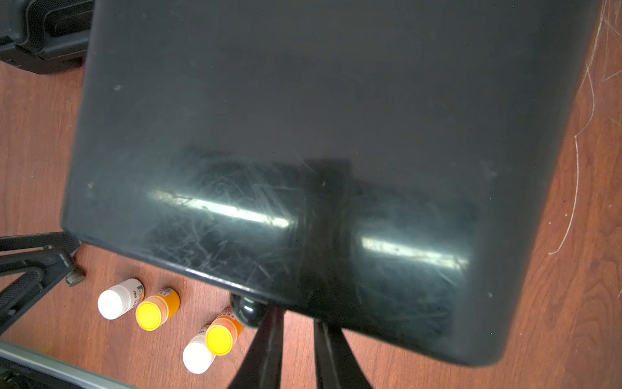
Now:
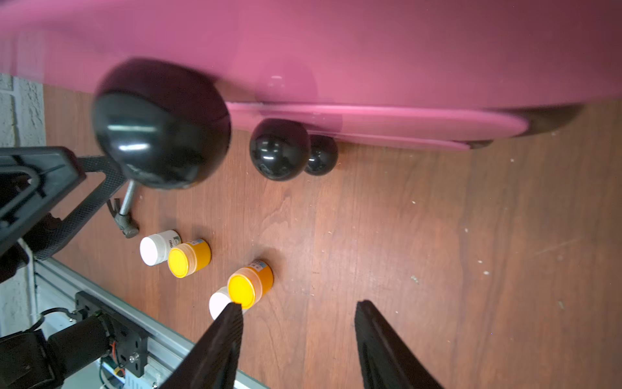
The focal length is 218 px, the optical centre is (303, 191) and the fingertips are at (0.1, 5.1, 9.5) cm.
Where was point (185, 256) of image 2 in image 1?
[159, 309]
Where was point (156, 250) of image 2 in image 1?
[121, 304]
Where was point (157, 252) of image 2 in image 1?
[122, 305]
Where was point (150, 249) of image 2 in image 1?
[112, 302]
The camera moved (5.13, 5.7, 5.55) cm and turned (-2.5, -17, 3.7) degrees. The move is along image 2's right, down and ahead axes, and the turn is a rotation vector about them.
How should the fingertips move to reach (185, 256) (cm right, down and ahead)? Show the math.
Same point in image 1: (159, 309)
Lens distortion: small
Without the rotation = (159, 309) rotated by (2.5, 17, -3.7) degrees = (247, 289)
Shift in x = 247 - 185 = 62 px
Pixels from centre = 247 - 303 = -56 px
Depth = (focal length × move right - pixels from centre × move ahead) / shift = (218 × 5.13 - (-56) × 5.55) / 62 = (1118.34 - (-310.8)) / 62 = 1429.14 / 62 = 23.1 cm
Right of the camera ≈ -12.4 cm
Down from the camera ≈ 6.3 cm
Offset = (right, down, depth) - fingertips = (-12.4, 6.3, 23.1) - (0.1, 5.1, 9.5) = (-12.5, 1.2, 13.6) cm
Between the fingers? no
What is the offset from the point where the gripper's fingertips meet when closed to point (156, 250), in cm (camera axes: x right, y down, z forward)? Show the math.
Same point in image 1: (121, 304)
Lens distortion: small
Without the rotation = (121, 304) rotated by (2.5, 17, -3.7) degrees = (219, 283)
Shift in x = 219 - 156 = 63 px
Pixels from centre = 219 - 303 = -84 px
Depth = (focal length × move right - pixels from centre × move ahead) / shift = (218 × 5.13 - (-84) × 5.55) / 63 = (1118.34 - (-466.2)) / 63 = 1584.54 / 63 = 25.2 cm
Right of the camera ≈ -16.9 cm
Down from the camera ≈ 6.3 cm
Offset = (right, down, depth) - fingertips = (-16.9, 6.3, 25.2) - (0.1, 5.1, 9.5) = (-17.0, 1.2, 15.7) cm
Between the fingers? no
